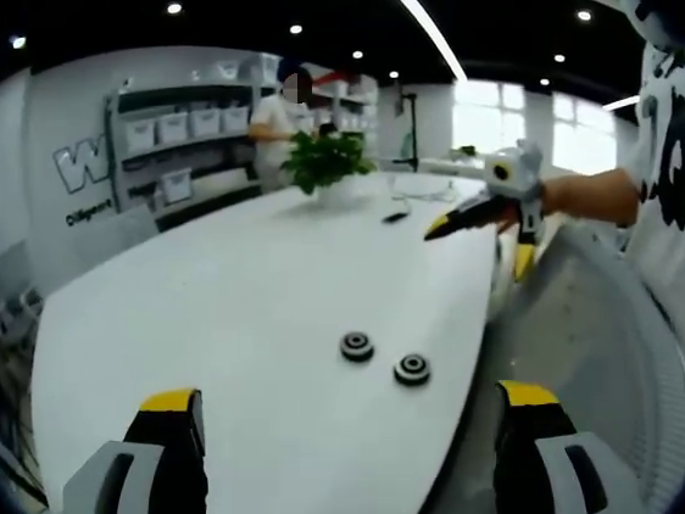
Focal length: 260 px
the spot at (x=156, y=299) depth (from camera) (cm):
46.2
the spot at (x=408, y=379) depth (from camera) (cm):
26.0
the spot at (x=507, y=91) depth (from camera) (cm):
338.2
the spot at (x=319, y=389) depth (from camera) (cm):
27.1
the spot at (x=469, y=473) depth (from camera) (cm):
15.1
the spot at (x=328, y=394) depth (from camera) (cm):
26.4
